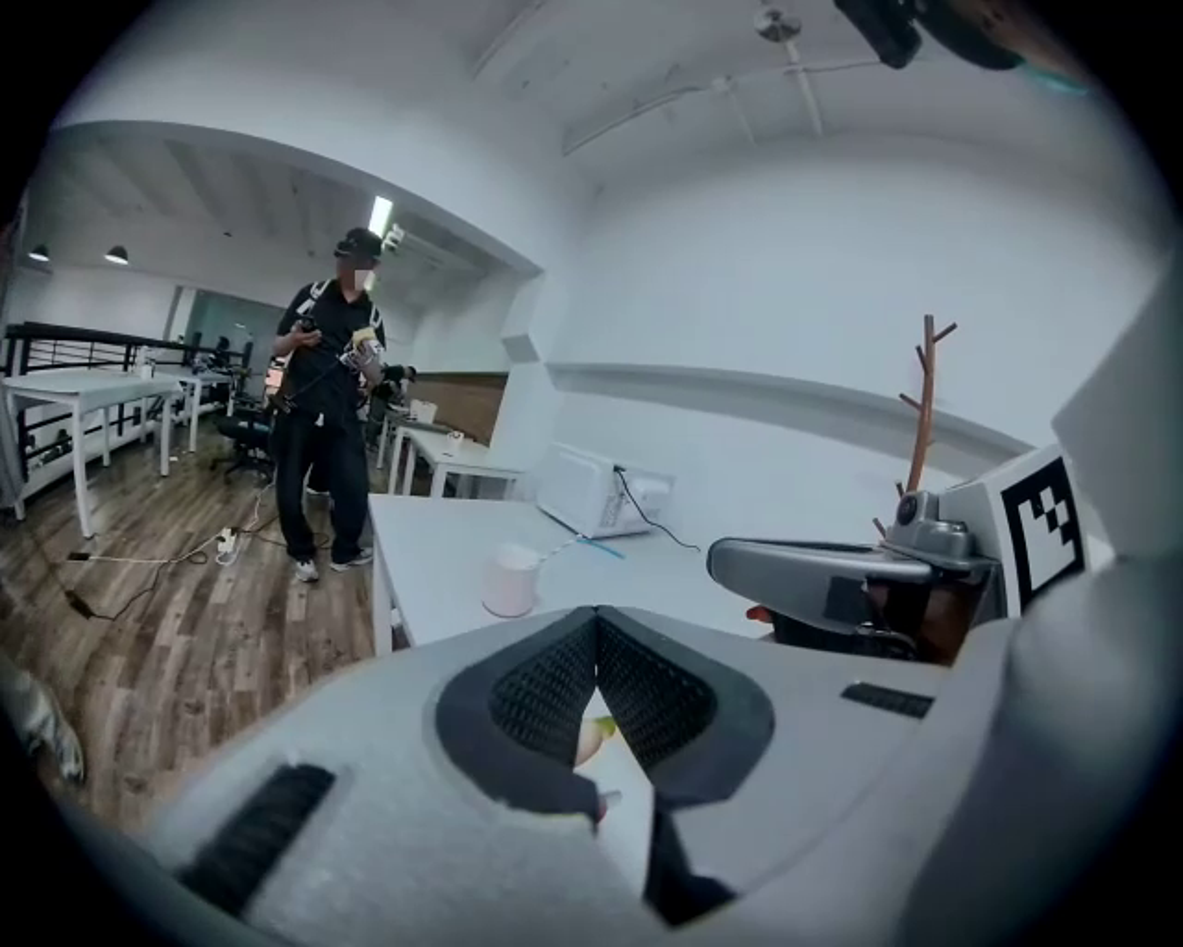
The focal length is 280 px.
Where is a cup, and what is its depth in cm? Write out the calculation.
Pixel: (512, 579)
Endpoints: (484, 575), (535, 585)
Apparent span = √((535 − 484)² + (585 − 575)²) = 52 px
True span ≈ 7.8 cm
Depth = focal length × true span ÷ apparent span = 280 × 7.8 ÷ 52 = 42.0 cm
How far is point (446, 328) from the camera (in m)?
3.83
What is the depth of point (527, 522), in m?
0.84
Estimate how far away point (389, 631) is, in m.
0.69
